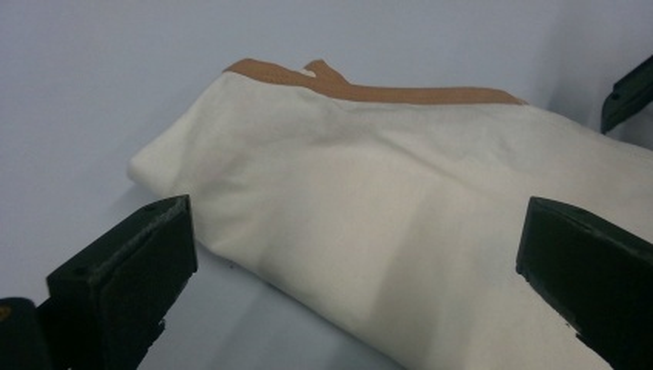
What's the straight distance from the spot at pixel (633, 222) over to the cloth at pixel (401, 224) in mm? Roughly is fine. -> 105 millimetres
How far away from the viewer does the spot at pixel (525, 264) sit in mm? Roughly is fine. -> 82 millimetres
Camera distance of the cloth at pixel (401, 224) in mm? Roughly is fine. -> 142 millimetres
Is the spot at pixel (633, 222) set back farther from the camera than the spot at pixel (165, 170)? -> yep
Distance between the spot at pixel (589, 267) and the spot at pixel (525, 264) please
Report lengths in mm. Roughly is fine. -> 15 millimetres
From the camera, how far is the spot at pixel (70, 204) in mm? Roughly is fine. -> 145 millimetres
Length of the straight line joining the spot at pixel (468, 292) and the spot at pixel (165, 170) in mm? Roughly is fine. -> 126 millimetres
